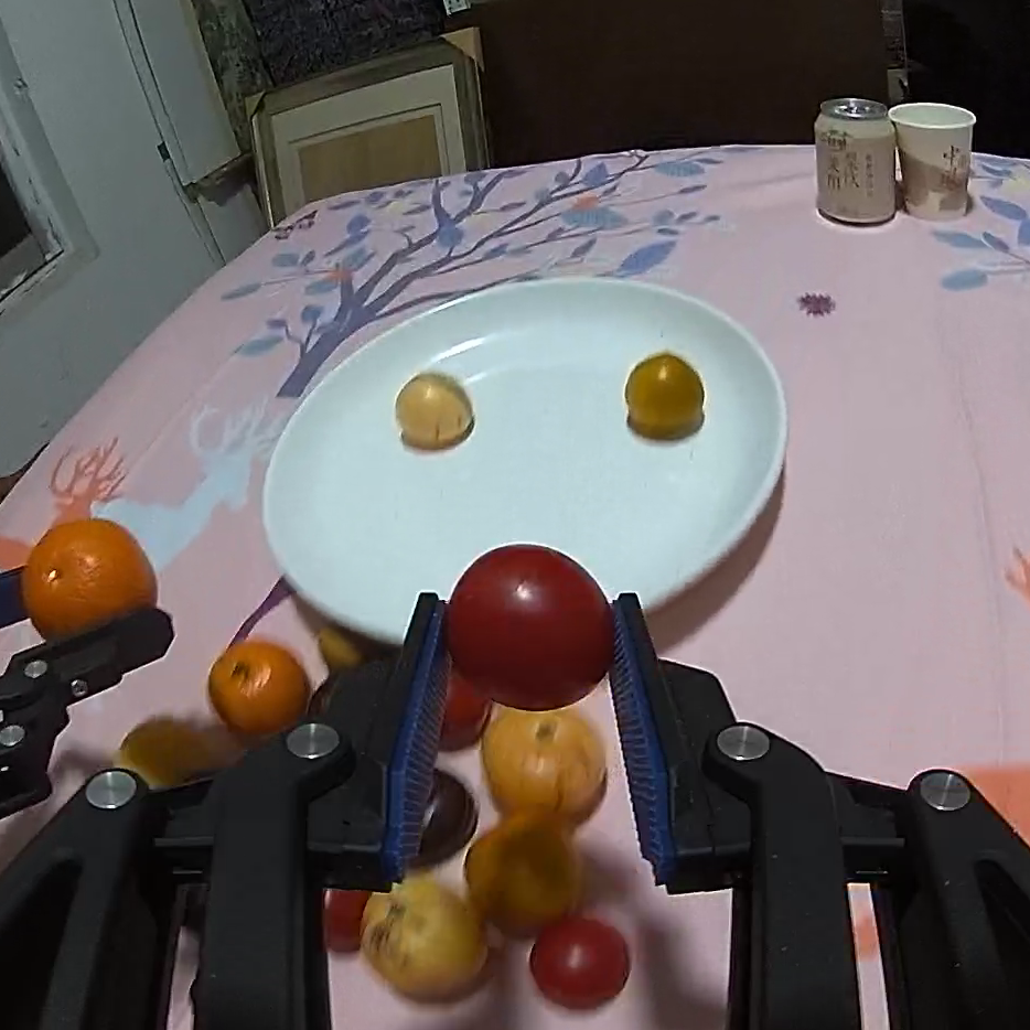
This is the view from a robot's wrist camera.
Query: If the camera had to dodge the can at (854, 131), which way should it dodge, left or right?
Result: Left.
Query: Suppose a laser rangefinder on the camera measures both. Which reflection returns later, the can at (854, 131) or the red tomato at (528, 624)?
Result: The can.
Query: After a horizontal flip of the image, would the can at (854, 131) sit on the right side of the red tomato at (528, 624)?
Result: No.
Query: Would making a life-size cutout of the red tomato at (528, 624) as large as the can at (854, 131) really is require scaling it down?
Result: No.
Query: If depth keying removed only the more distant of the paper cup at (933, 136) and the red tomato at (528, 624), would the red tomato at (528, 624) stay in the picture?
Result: Yes.
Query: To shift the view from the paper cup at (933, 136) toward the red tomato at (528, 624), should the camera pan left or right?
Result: Left.
